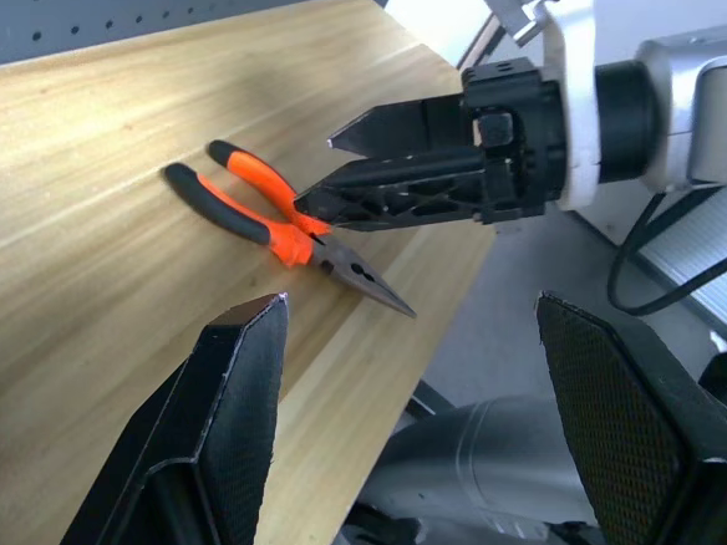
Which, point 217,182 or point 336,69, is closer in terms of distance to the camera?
point 217,182

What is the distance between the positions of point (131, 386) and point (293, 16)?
1.356 feet

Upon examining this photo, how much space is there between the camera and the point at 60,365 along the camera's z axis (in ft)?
0.68

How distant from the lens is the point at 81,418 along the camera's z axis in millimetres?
200

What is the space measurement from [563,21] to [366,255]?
19.2cm

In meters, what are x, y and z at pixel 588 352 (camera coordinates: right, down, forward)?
(0.038, 0.014, 0.082)

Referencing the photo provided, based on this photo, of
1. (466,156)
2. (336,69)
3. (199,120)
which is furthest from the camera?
(336,69)

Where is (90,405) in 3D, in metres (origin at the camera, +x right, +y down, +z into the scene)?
(-0.114, 0.055, 0.204)

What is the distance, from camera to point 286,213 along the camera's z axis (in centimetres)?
30.4

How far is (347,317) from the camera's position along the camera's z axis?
11.36 inches

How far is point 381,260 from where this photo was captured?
32.9cm

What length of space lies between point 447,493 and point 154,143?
1.160ft

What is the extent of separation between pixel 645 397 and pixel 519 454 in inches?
12.98

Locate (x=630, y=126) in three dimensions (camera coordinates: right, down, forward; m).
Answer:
(0.100, -0.055, 0.180)

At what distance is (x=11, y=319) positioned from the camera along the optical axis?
0.21 m

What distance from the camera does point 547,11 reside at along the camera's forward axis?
16.0 centimetres

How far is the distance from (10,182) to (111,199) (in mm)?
46

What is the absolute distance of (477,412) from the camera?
414 mm

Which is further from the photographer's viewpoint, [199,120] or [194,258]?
[199,120]

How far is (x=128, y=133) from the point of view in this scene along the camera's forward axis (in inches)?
11.69

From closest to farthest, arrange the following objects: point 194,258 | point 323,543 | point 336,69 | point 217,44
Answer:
point 323,543, point 194,258, point 217,44, point 336,69

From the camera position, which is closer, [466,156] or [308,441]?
[466,156]

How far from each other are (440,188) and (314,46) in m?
0.36
